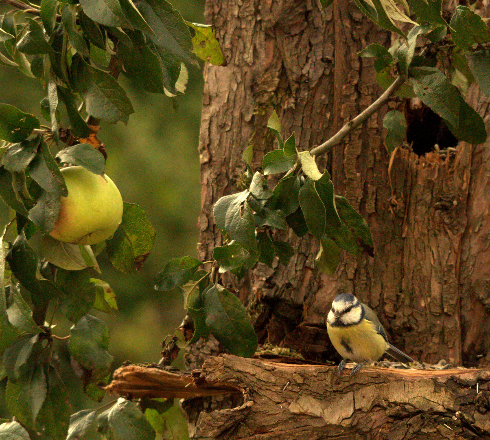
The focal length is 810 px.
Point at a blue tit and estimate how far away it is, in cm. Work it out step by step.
Position in the image: (358, 333)
Edges: (331, 303), (402, 361)
Span in the image = sqrt((402 - 331)**2 + (361 - 303)**2) = 92 px
Real span ~ 10.1 cm
Distance = focal length * real span / span in the image = 810 * 10.1 / 92 = 88.9 cm
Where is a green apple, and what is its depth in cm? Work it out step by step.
Position in the image: (88, 208)
Edges: (81, 243), (93, 174)
Span in the image = sqrt((93 - 81)**2 + (243 - 174)**2) = 70 px
Real span ~ 6.0 cm
Distance = focal length * real span / span in the image = 810 * 6.0 / 70 = 69.4 cm
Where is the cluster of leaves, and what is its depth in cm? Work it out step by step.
Position in the image: (259, 240)
Edges: (180, 346), (327, 172)
Span in the image = sqrt((327 - 180)**2 + (346 - 172)**2) = 228 px
Real span ~ 21.1 cm
Distance = focal length * real span / span in the image = 810 * 21.1 / 228 = 75.0 cm
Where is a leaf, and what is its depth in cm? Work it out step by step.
Position in the image: (30, 271)
Edges: (12, 243), (47, 300)
Span in the image = sqrt((47 - 12)**2 + (300 - 243)**2) = 67 px
Real span ~ 5.9 cm
Distance = focal length * real span / span in the image = 810 * 5.9 / 67 = 71.3 cm
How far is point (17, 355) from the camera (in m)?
0.768
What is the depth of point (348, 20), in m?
0.939
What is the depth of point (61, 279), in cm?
76.2
